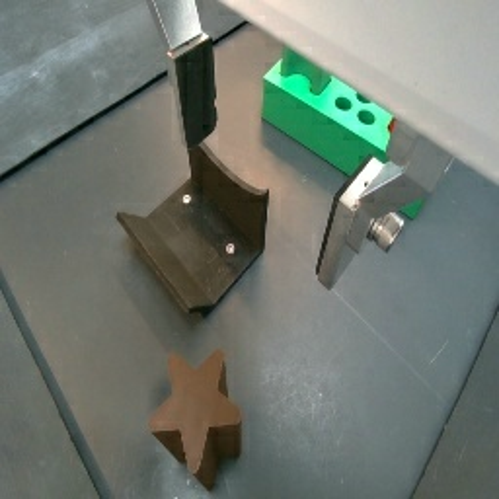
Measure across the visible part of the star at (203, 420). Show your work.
Real size ≈ 5.2 cm
Edges: (151, 420), (240, 420)
Apparent size = 240 - 151 = 89 px
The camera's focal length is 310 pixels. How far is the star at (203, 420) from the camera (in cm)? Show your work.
Depth = focal length × real size / apparent size = 310 × 5.2 / 89 = 18.1 cm
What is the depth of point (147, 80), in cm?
47.2
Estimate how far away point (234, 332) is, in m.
0.304
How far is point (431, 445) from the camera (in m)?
0.261
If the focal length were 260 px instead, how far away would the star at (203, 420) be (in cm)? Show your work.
Depth = focal length × real size / apparent size = 260 × 5.2 / 89 = 15.2 cm
